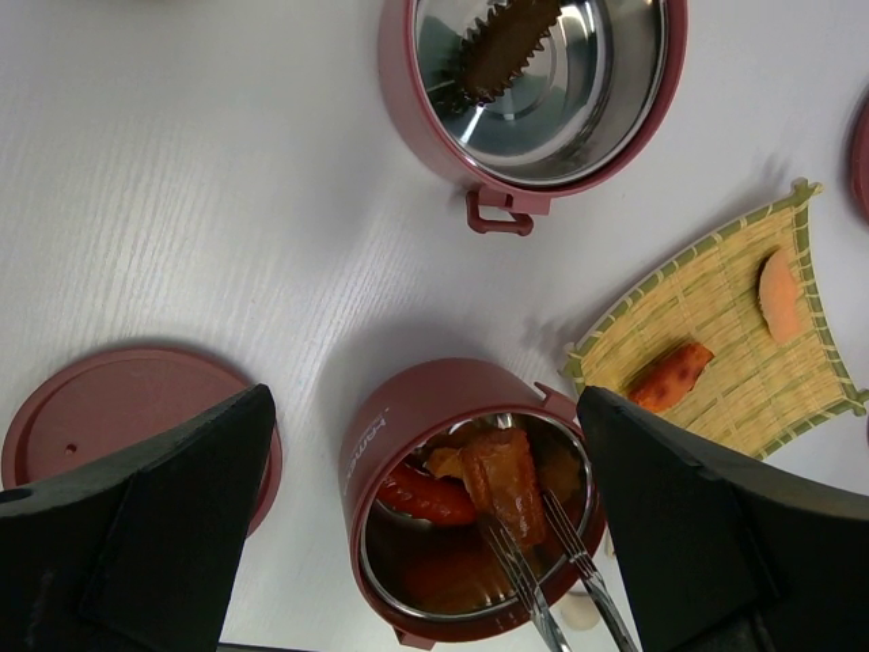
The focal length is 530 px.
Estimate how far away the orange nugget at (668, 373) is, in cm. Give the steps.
Physical size ≈ 3.0 cm
Endpoints: (658, 363), (687, 392)
Size in pixels = sqrt((687 - 658)^2 + (392 - 363)^2) = 41 px
Depth = focal length * physical size / size in pixels = 530 * 3.0 / 41 = 38.8 cm
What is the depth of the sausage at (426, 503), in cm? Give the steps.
Physical size ≈ 2.7 cm
Endpoints: (421, 518), (437, 479)
Size in pixels = sqrt((437 - 421)^2 + (518 - 479)^2) = 42 px
Depth = focal length * physical size / size in pixels = 530 * 2.7 / 42 = 34.1 cm
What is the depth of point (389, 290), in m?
0.322
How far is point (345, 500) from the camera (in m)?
0.282
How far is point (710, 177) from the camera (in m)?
0.363
